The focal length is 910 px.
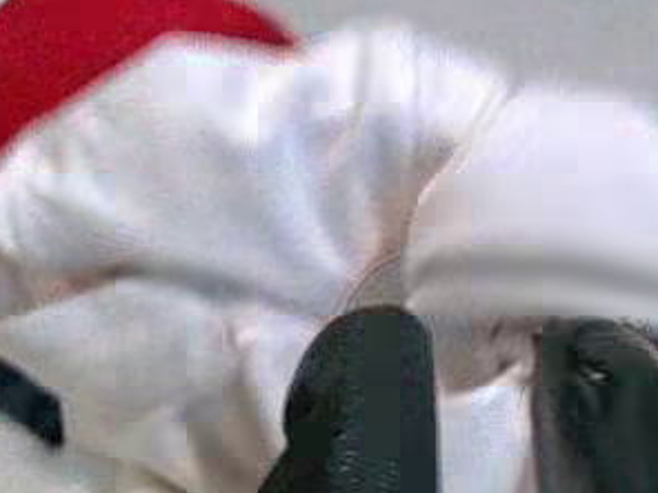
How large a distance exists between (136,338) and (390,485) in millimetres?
185

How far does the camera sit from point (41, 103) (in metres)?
0.335

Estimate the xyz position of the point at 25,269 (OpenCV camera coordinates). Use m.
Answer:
(-0.083, 0.007, 0.256)

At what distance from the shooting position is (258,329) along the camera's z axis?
23.0 cm

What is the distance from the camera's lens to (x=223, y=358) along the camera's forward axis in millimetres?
233

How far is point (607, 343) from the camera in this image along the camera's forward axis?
0.085 meters

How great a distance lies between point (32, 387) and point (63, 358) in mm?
36

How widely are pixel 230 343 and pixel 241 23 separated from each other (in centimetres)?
18.4

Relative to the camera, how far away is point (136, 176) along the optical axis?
0.237 m

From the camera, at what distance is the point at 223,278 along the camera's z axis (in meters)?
0.234

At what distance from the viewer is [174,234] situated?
0.234 meters

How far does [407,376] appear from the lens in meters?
0.082

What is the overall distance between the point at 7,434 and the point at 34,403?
0.039 feet

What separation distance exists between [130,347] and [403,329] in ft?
0.531

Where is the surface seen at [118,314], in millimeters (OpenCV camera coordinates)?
(-55, 18, 243)

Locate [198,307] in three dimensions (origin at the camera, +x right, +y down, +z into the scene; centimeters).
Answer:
(-3.3, 1.6, 23.7)

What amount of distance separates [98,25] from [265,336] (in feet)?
0.588

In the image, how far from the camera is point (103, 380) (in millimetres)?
248
